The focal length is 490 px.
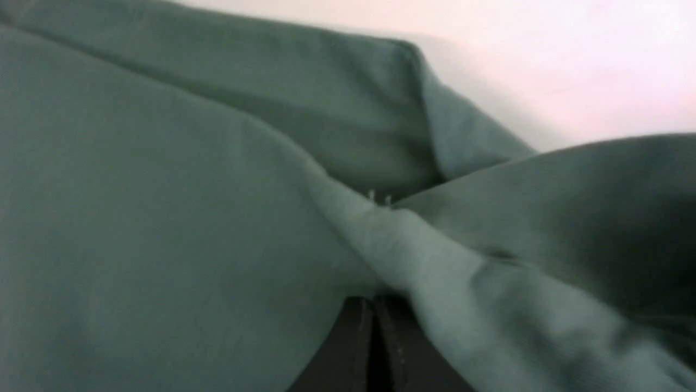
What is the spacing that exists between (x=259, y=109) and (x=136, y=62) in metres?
0.062

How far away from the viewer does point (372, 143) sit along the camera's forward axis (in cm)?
17.0

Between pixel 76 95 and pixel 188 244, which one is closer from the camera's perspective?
pixel 188 244

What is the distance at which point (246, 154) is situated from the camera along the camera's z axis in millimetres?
177

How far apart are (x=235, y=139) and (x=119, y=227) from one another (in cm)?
5.3

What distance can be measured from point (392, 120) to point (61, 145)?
0.132 meters

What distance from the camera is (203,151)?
18.3 centimetres

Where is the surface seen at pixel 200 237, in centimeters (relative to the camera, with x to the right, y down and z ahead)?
(-5.5, 1.1, 17.2)

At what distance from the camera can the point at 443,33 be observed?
0.560 ft

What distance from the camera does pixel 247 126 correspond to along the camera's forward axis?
0.587 feet

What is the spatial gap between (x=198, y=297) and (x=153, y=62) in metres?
0.102

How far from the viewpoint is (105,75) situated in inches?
8.04

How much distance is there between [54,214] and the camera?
7.38 inches

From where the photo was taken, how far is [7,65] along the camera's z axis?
0.210 metres

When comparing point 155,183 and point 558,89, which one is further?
point 155,183

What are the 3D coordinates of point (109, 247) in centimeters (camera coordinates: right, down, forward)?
(-8.9, 1.5, 17.8)

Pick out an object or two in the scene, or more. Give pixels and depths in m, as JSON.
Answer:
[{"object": "cloth", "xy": [136, 191], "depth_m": 0.184}]

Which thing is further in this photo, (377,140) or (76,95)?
(76,95)
